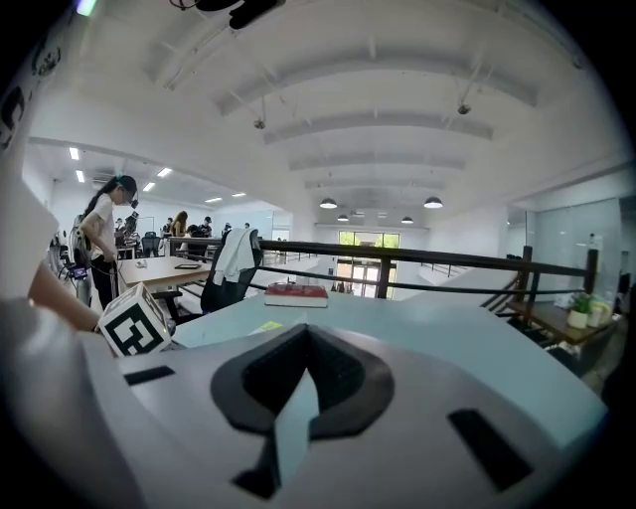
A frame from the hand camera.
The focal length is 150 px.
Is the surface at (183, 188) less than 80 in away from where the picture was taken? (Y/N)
N.
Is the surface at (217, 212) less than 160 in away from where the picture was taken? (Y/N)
N.
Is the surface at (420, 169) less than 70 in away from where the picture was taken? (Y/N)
N.
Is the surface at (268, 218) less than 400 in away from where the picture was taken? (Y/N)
Y.
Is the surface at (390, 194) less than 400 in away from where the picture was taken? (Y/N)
Y.
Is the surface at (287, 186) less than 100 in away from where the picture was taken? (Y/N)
N.
